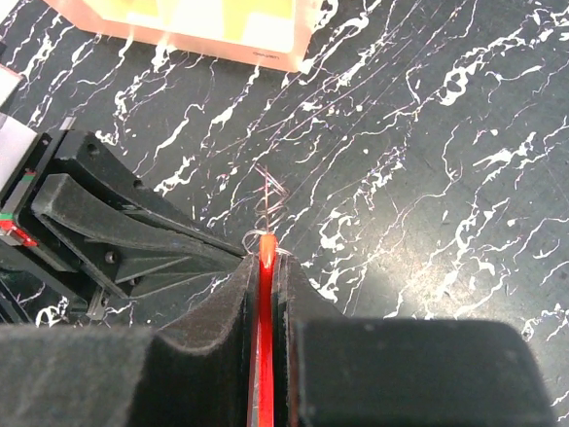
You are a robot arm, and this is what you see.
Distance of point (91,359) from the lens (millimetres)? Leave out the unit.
37

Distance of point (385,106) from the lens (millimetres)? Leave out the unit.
404

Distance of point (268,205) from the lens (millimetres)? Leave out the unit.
418

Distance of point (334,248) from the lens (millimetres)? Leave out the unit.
394

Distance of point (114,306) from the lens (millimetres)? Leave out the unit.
446

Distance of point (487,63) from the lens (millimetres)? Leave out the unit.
386

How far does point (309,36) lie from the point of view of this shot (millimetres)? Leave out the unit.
436

